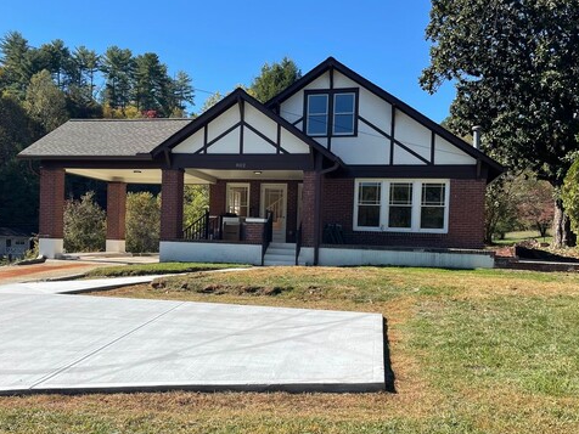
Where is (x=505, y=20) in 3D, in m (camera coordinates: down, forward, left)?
(-8.46, 22.22, -9.24)

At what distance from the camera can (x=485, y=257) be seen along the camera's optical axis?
14.8 metres

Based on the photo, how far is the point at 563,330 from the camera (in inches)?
279

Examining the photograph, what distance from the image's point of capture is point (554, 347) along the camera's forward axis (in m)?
6.28

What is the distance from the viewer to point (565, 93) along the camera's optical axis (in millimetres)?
20458

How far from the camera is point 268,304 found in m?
9.29

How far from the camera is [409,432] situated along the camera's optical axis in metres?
3.74

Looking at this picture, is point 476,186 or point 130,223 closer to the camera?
point 476,186

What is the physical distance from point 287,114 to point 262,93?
83.0 feet

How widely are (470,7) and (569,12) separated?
12.6 feet

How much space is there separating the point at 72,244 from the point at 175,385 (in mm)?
24307

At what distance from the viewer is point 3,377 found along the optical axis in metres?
4.61

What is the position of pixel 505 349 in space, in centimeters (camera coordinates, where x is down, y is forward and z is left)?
(164, 619, -265)

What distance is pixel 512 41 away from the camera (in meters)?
22.6

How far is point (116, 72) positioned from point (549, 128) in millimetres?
60680

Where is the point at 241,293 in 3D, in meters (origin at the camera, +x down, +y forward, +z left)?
(1.65, 10.41, 1.04)

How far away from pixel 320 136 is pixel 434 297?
9010 mm

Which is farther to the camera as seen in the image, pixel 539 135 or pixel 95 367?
pixel 539 135

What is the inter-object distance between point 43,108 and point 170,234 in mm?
44392

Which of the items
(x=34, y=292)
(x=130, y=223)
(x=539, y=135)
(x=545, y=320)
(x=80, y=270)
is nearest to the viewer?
(x=545, y=320)

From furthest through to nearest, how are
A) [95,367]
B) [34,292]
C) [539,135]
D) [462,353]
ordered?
[539,135]
[34,292]
[462,353]
[95,367]

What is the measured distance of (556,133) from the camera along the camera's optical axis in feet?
69.0

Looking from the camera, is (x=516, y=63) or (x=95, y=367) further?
(x=516, y=63)
